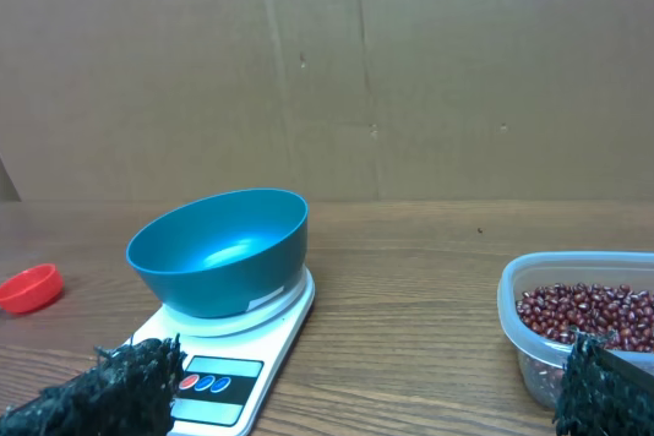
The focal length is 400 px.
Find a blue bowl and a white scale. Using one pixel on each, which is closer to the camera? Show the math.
Blue bowl: at (216, 254), depth ≈ 44.1 cm
White scale: at (235, 345), depth ≈ 34.1 cm
Depths: 34.1 < 44.1
Answer: white scale
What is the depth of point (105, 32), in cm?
64.6
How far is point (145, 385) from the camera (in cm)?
8.1
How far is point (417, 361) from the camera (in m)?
0.33
